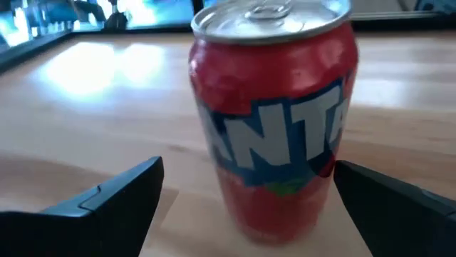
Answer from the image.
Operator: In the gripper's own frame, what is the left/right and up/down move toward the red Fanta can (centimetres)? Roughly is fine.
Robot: Correction is 0 centimetres right and 5 centimetres up.
